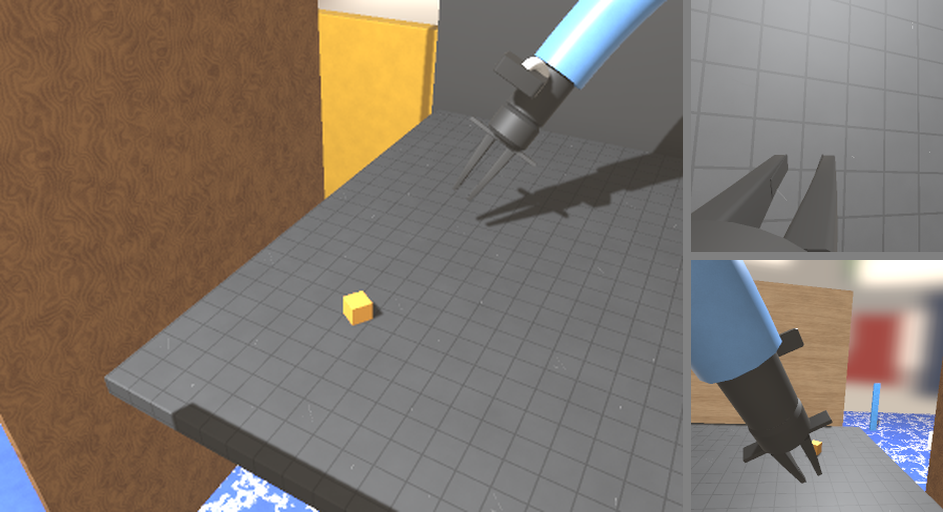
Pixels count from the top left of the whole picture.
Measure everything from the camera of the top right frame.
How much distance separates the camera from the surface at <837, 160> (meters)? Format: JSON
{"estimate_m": 0.255}
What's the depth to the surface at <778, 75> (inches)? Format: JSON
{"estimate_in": 9.8}
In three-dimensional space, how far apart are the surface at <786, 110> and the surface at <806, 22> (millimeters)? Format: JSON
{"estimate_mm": 73}
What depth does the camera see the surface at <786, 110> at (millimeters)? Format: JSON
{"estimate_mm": 248}
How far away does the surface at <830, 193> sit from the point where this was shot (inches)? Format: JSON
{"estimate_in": 4.7}
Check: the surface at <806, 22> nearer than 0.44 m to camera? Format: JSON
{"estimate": true}
